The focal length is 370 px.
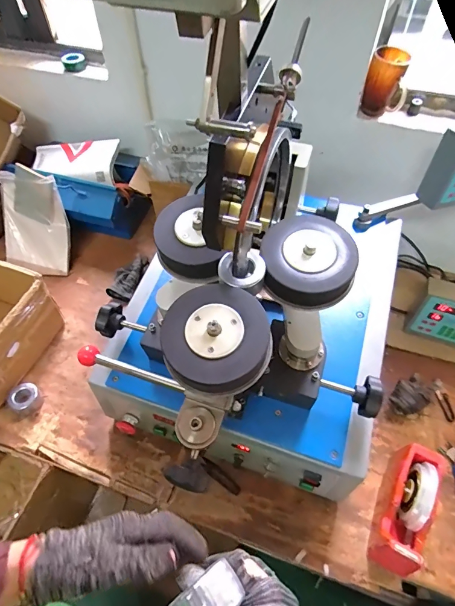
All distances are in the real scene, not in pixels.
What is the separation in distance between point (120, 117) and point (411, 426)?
46.02 inches

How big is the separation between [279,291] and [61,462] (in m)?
0.588

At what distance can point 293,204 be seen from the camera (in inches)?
26.36

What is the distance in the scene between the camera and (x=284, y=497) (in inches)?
27.85

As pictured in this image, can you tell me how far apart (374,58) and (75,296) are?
36.09 inches

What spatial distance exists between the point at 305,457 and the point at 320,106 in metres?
0.763

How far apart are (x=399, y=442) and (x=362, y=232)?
0.456 m

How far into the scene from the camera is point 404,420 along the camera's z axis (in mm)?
799

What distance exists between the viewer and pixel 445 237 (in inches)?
36.90

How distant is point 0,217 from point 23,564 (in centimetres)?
105.0

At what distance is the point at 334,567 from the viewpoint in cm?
64.3

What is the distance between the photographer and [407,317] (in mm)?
954

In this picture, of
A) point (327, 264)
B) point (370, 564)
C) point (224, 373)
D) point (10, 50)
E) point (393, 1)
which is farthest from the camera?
point (10, 50)

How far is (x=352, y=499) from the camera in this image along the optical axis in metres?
0.701

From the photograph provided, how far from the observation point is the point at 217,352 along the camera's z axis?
1.414ft

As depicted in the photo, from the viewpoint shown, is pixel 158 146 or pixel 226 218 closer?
pixel 226 218

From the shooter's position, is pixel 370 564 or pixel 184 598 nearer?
pixel 184 598

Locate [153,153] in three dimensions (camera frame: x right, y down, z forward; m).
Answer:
(-0.196, -0.398, 0.970)

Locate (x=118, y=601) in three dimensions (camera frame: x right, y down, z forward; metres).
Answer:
(-0.319, 0.876, 1.069)

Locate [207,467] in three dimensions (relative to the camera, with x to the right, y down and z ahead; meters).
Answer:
(-0.040, 0.331, 0.736)

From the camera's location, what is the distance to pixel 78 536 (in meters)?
0.322

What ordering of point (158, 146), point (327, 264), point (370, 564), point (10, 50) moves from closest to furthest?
point (327, 264) → point (370, 564) → point (158, 146) → point (10, 50)

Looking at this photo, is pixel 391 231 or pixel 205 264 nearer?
pixel 205 264
